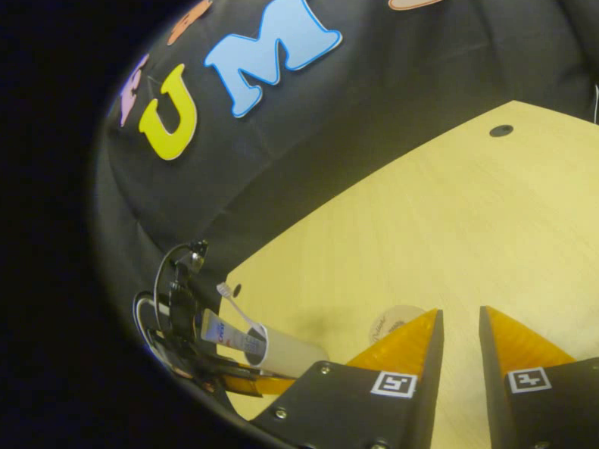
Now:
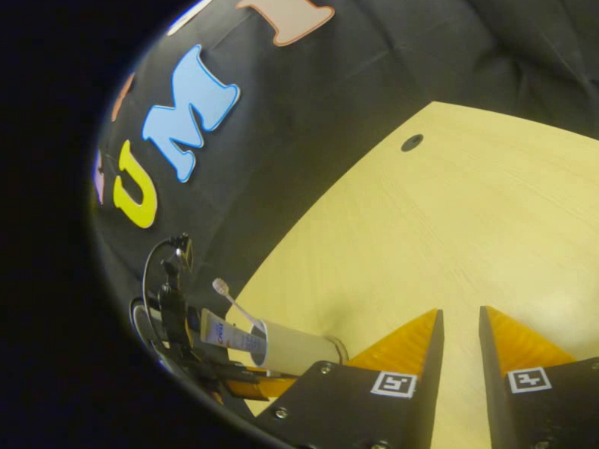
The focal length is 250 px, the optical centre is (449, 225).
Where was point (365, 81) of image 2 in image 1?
[462, 65]
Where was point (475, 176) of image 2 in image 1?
[577, 166]
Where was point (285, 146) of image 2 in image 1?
[369, 105]
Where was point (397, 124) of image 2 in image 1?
[480, 112]
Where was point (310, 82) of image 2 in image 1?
[412, 51]
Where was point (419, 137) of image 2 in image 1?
[509, 127]
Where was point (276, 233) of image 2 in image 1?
[325, 193]
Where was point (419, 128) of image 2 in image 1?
[507, 119]
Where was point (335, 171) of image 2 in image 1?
[409, 143]
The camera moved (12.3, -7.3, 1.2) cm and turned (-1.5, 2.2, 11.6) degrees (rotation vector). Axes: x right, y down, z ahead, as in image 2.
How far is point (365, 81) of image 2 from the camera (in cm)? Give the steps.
Match in image 1: (462, 65)
Lens distortion: too large to triangulate
Estimated depth ≈ 48.7 cm
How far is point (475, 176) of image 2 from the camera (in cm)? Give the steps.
Match in image 1: (577, 166)
Lens distortion: too large to triangulate
Estimated depth ≈ 33.3 cm
